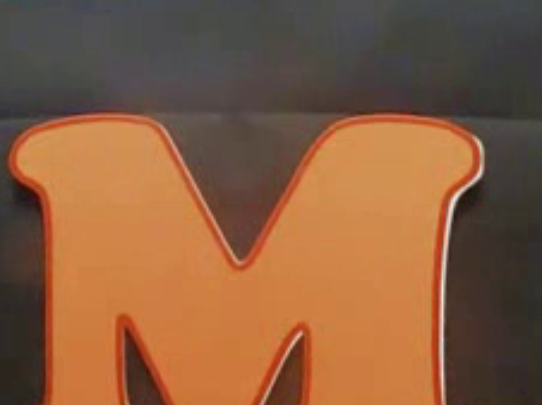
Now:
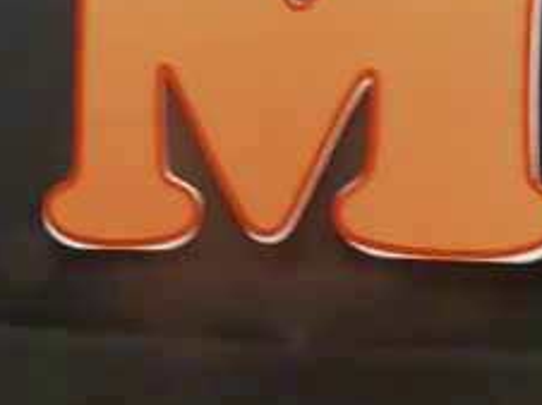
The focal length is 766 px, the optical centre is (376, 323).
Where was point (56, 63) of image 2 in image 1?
[24, 300]
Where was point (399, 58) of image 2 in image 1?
[326, 314]
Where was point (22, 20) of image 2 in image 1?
out of view
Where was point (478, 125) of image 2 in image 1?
[394, 366]
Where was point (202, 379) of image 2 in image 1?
out of view
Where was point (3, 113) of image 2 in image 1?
out of view
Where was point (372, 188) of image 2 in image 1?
out of view
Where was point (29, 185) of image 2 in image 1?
out of view
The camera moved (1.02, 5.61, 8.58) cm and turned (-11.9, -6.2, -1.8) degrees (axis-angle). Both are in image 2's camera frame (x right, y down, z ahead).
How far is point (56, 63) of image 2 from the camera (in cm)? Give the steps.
In image 1: (24, 300)
Lens distortion: too large to triangulate
Depth: about 44.1 cm
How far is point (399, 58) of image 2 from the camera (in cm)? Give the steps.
In image 1: (326, 314)
Lens distortion: too large to triangulate
Depth: about 41.7 cm
